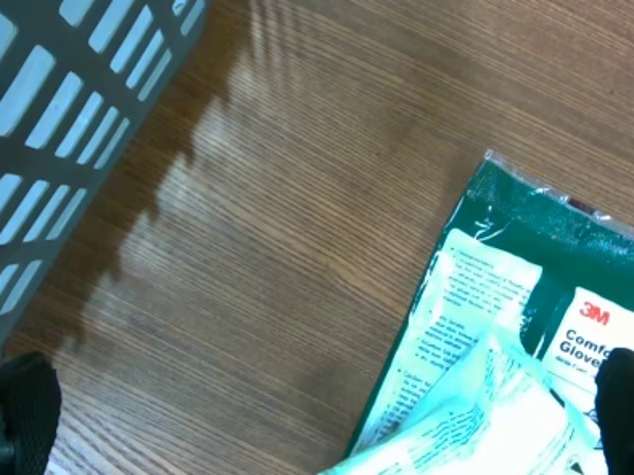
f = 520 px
Sideways adjustment for the grey lattice basket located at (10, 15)? No need to be exact. Tell me briefly.
74 mm to the left.

From the tips of the fingers, how far forward along the approach axis is the grey lattice basket? No need to be exact. Tell me briefly.
It's 55 mm.

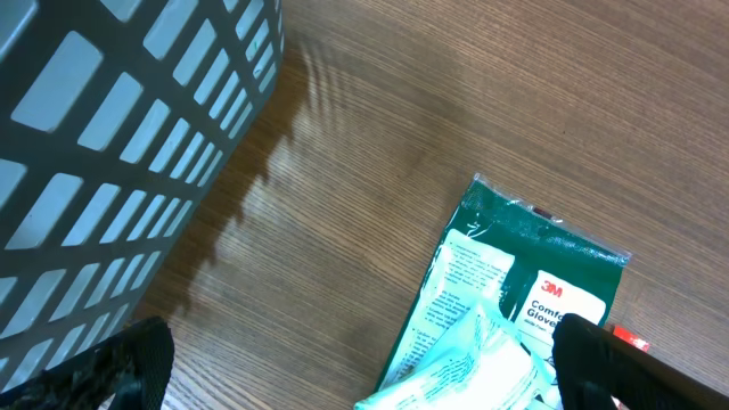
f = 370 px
Sideways adjustment for the grey lattice basket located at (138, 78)? No need to be exact. Tell me briefly.
74 mm to the left.

From the tips of the fingers, how far forward along the approach axis is the grey lattice basket? No need to be exact. Tell me briefly.
It's 55 mm.

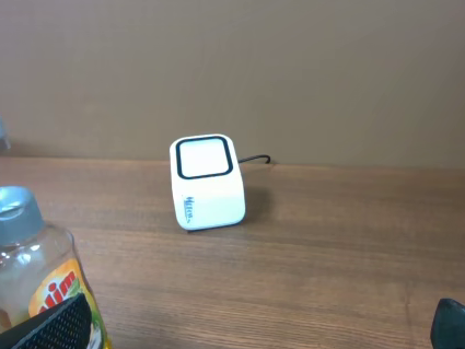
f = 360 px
Sideways adjustment for the bottle located at (32, 275)? No need to be exact. Tell me briefly.
139 mm to the left.

From the tips of the fingers, how far forward along the approach axis is the bottle located at (32, 275)? No need to be exact. Tell me briefly.
It's 98 mm.

